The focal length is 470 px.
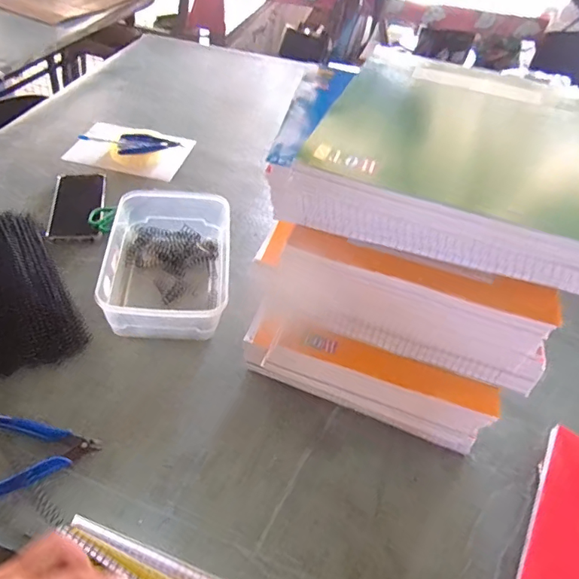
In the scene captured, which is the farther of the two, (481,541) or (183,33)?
(183,33)

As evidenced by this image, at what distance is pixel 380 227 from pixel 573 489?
0.34 metres

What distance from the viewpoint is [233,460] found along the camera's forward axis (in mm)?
487

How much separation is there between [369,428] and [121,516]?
272mm

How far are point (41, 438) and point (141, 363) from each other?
0.14 m

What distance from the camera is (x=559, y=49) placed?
184.5 cm

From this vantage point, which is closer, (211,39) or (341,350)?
(341,350)

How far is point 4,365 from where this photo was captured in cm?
51.5

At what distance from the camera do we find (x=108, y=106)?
101.5 centimetres

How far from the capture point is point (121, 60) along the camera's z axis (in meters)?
1.18

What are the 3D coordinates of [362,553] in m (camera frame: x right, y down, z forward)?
(0.063, 0.240, 0.449)

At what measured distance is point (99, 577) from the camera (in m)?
0.31

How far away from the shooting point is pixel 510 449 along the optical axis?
0.56 metres

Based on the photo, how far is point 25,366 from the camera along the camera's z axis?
519 mm

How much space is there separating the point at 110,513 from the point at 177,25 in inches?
97.82

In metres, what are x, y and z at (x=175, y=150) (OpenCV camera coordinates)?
(-0.220, -0.263, 0.871)

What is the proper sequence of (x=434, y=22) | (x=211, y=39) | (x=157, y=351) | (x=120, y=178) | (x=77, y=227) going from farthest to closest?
(x=211, y=39)
(x=434, y=22)
(x=120, y=178)
(x=77, y=227)
(x=157, y=351)

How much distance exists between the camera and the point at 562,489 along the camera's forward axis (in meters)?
0.51

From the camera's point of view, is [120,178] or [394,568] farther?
[120,178]

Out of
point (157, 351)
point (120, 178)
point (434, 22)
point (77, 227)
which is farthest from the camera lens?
point (434, 22)

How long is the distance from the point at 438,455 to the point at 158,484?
293mm

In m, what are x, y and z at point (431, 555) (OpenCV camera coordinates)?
(0.125, 0.243, 0.461)

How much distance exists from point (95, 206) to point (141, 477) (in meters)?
0.45
